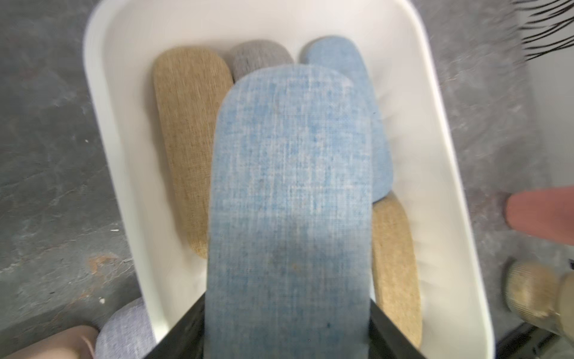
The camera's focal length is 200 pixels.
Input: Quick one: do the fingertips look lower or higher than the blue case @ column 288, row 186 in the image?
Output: lower
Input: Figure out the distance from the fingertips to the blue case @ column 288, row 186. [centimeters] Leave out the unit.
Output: 5.7
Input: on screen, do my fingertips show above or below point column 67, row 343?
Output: above
